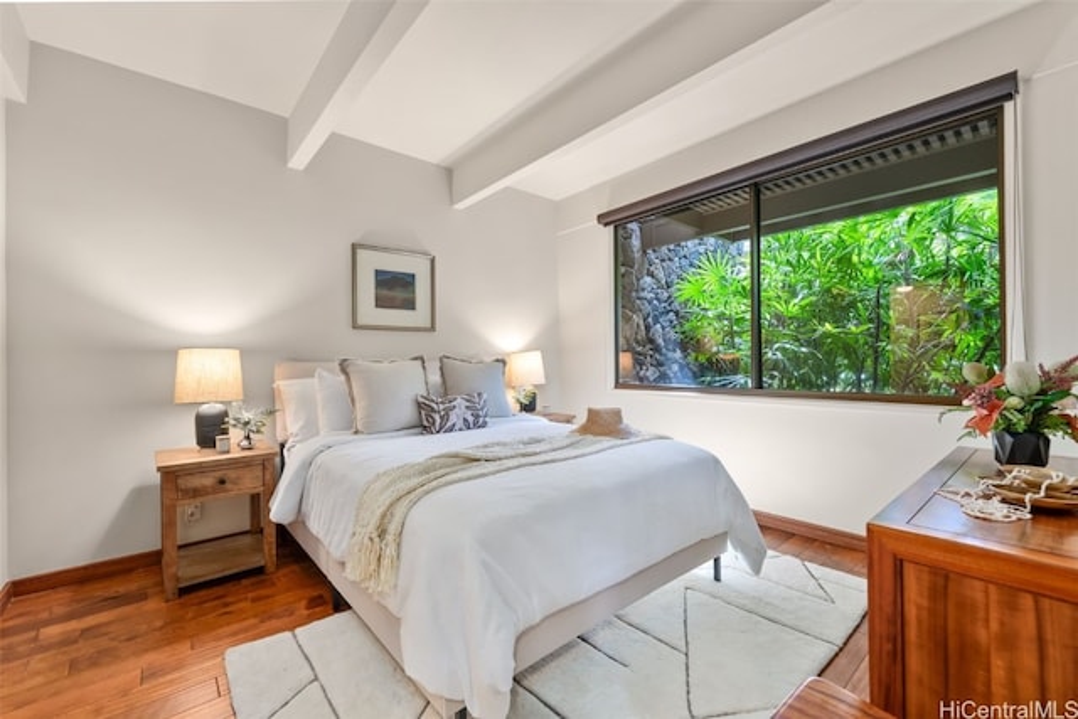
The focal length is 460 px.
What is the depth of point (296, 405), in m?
2.77
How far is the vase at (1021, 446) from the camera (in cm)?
135.9
